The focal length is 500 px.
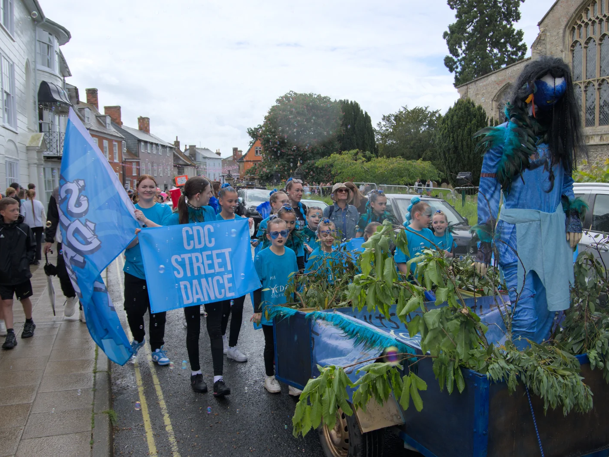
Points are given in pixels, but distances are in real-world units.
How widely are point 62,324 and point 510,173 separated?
622cm

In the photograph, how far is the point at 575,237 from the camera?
320 cm

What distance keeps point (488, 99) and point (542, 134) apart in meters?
30.7

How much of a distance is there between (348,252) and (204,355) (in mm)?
2344

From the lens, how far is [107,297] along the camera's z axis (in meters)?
4.72

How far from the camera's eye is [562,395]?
7.31 feet

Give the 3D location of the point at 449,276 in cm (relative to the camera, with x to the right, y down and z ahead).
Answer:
(76, 25, 257)

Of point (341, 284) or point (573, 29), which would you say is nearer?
point (341, 284)

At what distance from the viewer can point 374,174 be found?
23.0 metres

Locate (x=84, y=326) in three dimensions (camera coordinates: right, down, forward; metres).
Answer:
(-3.00, 1.34, 6.86)

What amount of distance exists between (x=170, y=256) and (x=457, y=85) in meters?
41.3

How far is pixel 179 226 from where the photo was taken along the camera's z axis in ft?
15.7

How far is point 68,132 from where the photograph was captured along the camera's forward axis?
181 inches

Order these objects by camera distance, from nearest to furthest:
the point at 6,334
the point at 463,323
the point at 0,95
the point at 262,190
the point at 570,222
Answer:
the point at 463,323
the point at 570,222
the point at 6,334
the point at 0,95
the point at 262,190

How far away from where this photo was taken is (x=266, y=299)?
4606mm

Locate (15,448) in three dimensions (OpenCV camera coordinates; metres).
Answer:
(-2.09, 1.59, 3.66)

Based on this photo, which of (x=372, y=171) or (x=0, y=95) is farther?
(x=372, y=171)

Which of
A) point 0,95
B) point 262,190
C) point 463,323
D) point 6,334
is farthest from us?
point 262,190

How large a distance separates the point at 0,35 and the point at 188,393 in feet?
50.6

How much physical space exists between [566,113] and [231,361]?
13.5ft

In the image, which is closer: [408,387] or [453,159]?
[408,387]

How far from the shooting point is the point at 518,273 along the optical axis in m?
3.15

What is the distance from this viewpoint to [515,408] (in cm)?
230
